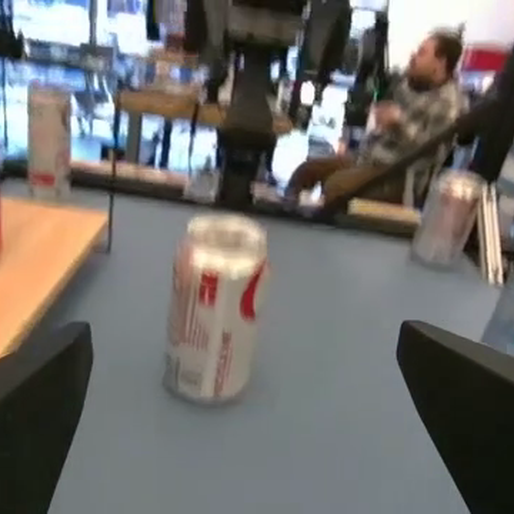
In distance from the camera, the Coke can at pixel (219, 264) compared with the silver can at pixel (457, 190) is closer.
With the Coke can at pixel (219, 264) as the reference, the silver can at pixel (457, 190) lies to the right in the picture.
